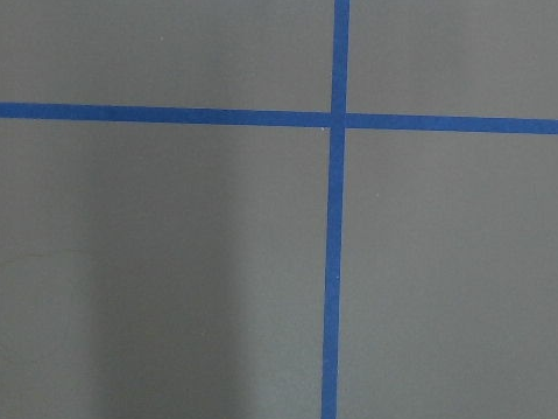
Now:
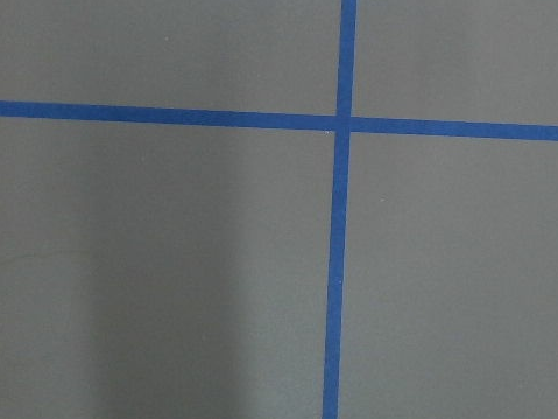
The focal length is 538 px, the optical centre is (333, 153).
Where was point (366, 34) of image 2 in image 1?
[359, 31]
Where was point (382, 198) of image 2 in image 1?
[378, 194]
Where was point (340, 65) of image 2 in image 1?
[334, 63]
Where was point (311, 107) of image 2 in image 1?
[306, 105]
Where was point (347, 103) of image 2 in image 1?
[342, 100]
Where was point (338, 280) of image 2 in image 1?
[335, 275]
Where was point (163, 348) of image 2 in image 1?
[163, 345]
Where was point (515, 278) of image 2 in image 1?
[511, 271]
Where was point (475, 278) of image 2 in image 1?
[472, 271]
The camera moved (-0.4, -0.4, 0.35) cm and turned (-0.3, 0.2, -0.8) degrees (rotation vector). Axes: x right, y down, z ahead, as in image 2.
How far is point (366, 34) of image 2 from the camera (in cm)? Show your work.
Same point in image 1: (359, 31)
Lens distortion: small
Corrected for the turn = (359, 31) rotated by (0.3, -0.2, 0.8) degrees = (359, 28)
Shift in x = 359 - 366 = -7 px, too small to triangulate
Depth ≈ 35.0 cm
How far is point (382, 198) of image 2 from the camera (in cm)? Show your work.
Same point in image 1: (378, 194)
Lens distortion: small
Corrected for the turn = (378, 194) rotated by (0.3, -0.2, 0.8) degrees = (376, 192)
Shift in x = 376 - 382 = -6 px, too small to triangulate
Depth ≈ 35.1 cm
